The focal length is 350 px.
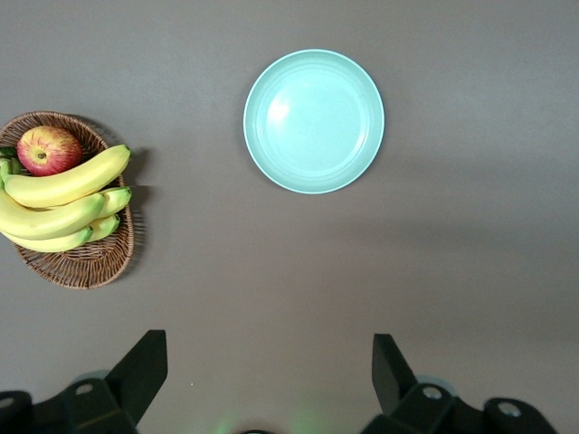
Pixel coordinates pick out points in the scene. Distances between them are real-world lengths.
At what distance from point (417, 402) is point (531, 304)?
1.994ft

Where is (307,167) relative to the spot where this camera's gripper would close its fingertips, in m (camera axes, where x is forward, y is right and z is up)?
(0.365, 0.033, 0.142)

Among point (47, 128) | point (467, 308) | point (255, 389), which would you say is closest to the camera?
point (47, 128)

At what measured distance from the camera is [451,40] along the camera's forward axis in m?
0.479

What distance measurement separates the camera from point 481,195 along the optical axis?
0.534 metres

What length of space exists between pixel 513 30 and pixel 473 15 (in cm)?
5.8

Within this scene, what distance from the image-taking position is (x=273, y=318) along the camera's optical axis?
61.1cm

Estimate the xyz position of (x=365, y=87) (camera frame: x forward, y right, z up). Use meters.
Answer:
(0.484, 0.102, 0.185)

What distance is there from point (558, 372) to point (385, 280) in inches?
14.08

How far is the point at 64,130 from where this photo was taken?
49.7cm

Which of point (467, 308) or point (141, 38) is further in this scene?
point (467, 308)

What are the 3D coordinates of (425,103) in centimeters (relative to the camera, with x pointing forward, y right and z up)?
(50.2, 19.2, 16.9)

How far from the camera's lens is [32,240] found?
49.1cm

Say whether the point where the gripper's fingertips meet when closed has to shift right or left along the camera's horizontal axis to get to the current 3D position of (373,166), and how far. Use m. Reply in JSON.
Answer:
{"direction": "right", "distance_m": 0.132}

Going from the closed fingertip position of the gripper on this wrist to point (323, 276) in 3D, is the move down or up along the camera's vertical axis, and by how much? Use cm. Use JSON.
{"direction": "down", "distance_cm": 3.0}

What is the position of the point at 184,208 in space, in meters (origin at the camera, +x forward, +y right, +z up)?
(0.563, -0.174, 0.020)

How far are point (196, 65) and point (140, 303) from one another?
1.336 feet

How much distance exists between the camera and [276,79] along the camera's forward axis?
49.2cm

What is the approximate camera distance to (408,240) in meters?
0.559

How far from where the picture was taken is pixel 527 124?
50.4cm

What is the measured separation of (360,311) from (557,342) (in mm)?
343

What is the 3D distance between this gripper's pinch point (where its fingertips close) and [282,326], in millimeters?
466

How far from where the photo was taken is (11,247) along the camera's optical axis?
1.958ft

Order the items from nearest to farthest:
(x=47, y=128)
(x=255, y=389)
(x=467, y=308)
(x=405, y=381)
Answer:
(x=405, y=381), (x=47, y=128), (x=467, y=308), (x=255, y=389)

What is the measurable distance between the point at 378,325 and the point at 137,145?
492mm

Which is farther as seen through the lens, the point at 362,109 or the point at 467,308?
the point at 467,308

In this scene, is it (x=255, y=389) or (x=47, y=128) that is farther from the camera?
(x=255, y=389)
